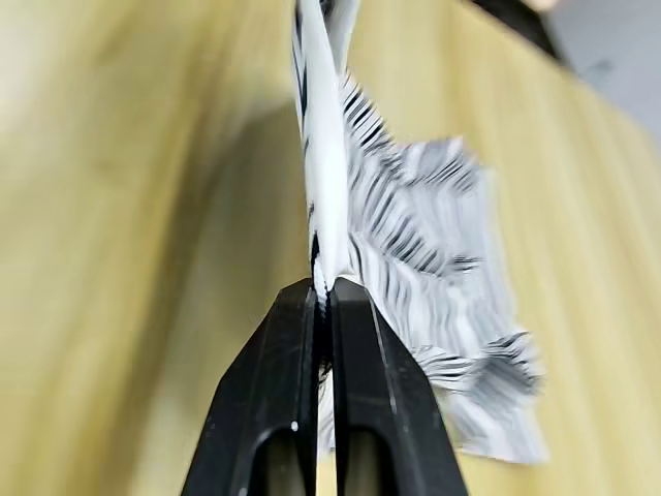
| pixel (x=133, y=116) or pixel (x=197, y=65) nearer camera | pixel (x=133, y=116) |
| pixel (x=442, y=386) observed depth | 22.6 cm |
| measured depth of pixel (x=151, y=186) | 21.2 cm |
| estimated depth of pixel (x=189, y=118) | 24.3 cm |
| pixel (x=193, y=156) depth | 23.3 cm |
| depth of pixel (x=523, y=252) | 35.5 cm |
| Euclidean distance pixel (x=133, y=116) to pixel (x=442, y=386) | 29.5 cm |
